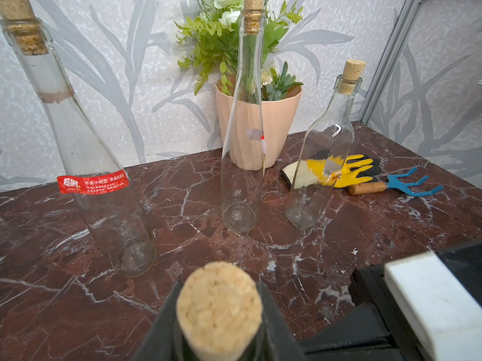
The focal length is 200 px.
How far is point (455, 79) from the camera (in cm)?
54.1
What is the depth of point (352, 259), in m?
0.357
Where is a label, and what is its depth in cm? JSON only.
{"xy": [102, 184], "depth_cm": 22.9}
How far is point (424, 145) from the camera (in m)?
0.633
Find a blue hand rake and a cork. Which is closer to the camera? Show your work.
Blue hand rake: at (375, 187), depth ≈ 46.5 cm
Cork: at (218, 306), depth ≈ 6.6 cm
Comparison: 6.6 < 46.5
Closer to the camera: cork
